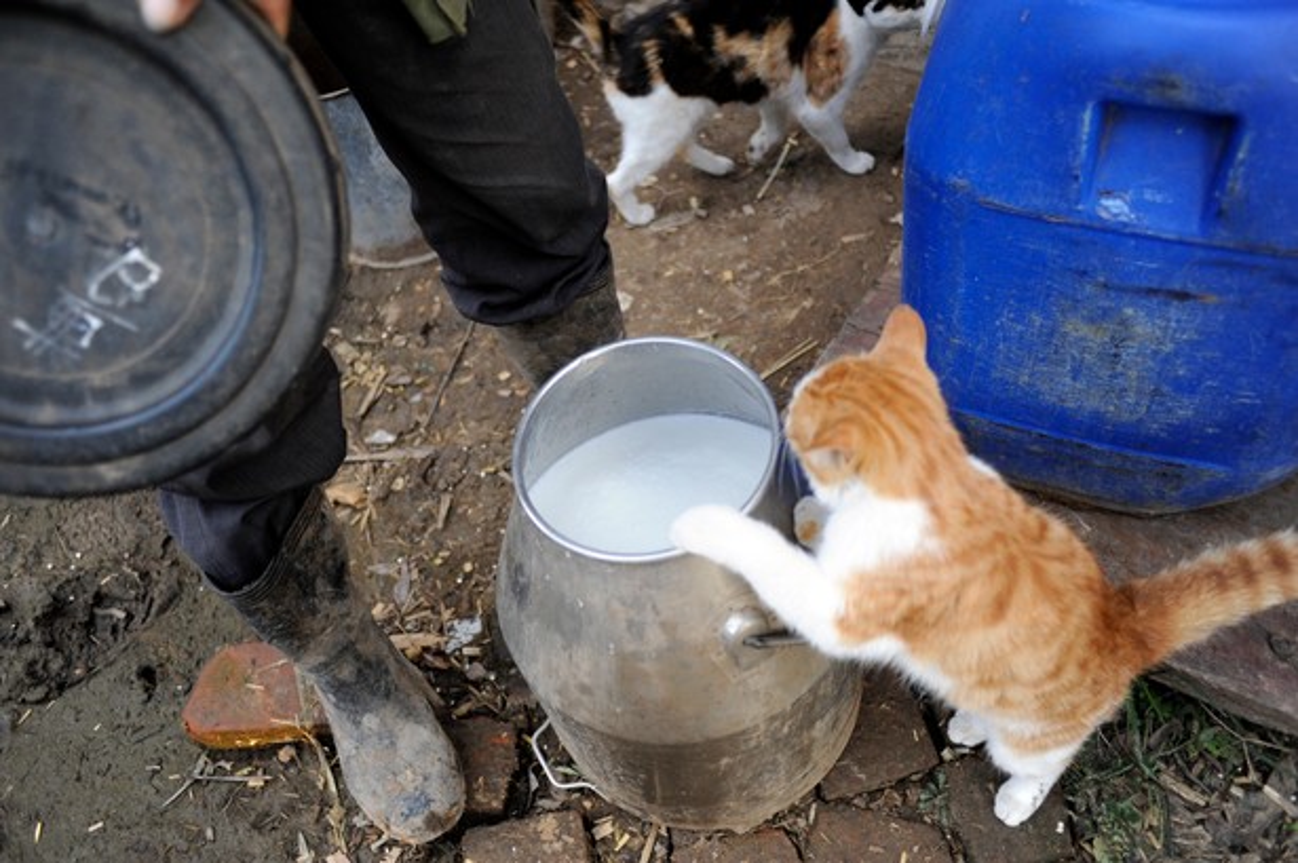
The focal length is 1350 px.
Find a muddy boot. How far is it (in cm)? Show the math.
Position in the image: (357, 682)
Opposite edges: (285, 539), (437, 834)
Size in the image = sqrt((437 - 285)**2 + (834 - 539)**2) = 332 px
True size ~ 35.6 cm
Distance = focal length * true size / size in the image = 1350 * 35.6 / 332 = 144.8 cm
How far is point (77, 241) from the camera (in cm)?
94.0
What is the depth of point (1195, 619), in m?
1.257
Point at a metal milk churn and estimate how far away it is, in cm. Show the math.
Position in the image: (665, 617)
Opposite edges: (589, 355), (729, 828)
Size in the image = sqrt((729 - 589)**2 + (828 - 355)**2) = 493 px
True size ~ 45.5 cm
Distance = focal length * true size / size in the image = 1350 * 45.5 / 493 = 124.6 cm
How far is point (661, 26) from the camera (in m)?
1.955
